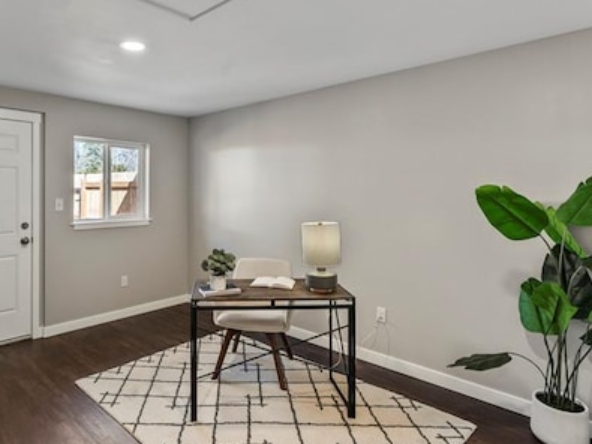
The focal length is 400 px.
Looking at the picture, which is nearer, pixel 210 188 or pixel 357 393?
pixel 357 393

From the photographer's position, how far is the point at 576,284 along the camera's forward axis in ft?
8.29

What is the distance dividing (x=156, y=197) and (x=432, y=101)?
10.2ft

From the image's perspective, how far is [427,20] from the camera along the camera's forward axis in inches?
90.7

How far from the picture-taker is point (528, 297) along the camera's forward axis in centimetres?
252

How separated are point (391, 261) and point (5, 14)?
3067 mm

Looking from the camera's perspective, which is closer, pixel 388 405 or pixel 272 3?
pixel 272 3

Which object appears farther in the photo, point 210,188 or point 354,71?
point 210,188

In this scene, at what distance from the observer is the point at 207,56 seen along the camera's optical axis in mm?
2661

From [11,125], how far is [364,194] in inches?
126

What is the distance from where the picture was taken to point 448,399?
2.99 m

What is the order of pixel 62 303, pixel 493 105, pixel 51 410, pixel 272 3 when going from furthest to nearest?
pixel 62 303 > pixel 493 105 > pixel 51 410 > pixel 272 3

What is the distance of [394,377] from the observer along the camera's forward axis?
327 cm

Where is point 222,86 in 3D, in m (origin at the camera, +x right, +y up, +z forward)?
(-0.67, 1.22, 3.43)

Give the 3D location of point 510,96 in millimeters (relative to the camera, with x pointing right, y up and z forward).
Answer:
(1348, 825, 2802)

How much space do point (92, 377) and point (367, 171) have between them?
269cm

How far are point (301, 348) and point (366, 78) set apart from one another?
2.40 meters

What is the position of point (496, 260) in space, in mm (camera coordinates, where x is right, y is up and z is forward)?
(1271, -232, 2901)

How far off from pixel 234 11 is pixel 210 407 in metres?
2.39

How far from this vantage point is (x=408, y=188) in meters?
3.24

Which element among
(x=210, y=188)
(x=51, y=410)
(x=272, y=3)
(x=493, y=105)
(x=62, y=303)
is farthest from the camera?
(x=210, y=188)

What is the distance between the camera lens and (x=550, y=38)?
2648 mm

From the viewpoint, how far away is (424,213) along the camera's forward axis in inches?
125
